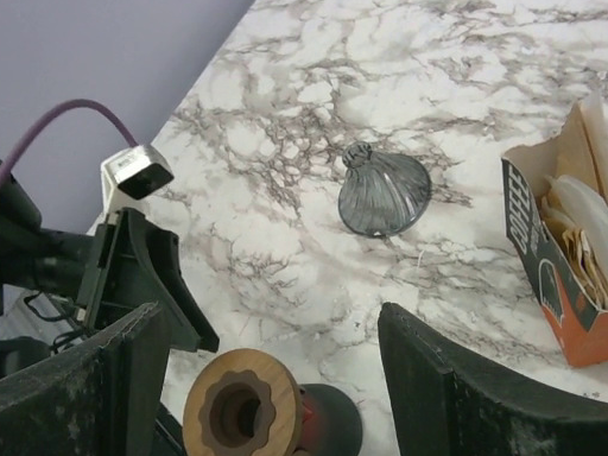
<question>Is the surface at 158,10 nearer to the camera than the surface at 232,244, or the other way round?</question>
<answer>the surface at 232,244</answer>
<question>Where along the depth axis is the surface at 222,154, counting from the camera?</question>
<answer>about 70.7 centimeters</answer>
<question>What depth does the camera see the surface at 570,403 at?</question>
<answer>about 6.9 centimeters</answer>
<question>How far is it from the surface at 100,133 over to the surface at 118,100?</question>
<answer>about 6.4 centimeters</answer>
